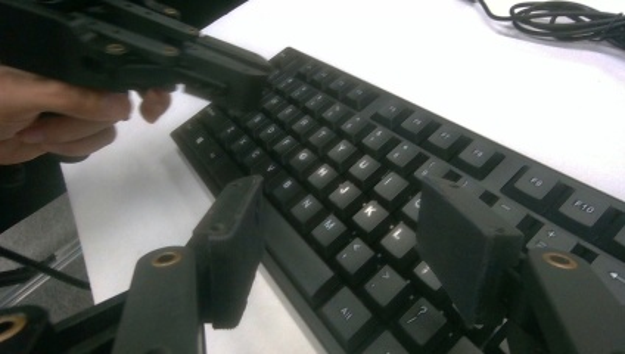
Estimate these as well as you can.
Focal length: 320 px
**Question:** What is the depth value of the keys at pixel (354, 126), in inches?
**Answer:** Around 8 in

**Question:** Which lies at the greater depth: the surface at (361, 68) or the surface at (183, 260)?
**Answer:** The surface at (361, 68)

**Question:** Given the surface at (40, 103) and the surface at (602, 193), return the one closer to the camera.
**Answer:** The surface at (602, 193)

